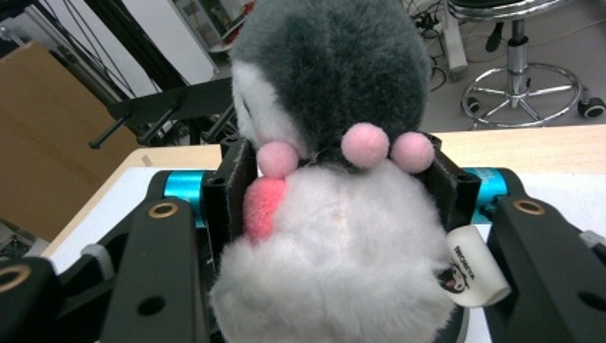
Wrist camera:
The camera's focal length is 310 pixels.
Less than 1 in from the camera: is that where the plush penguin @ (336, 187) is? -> No.
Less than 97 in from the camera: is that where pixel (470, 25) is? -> Yes.
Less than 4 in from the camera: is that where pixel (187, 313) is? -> Yes.
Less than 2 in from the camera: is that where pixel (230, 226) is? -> No.
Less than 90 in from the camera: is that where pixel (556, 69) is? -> Yes.
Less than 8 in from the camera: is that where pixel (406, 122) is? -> Yes.
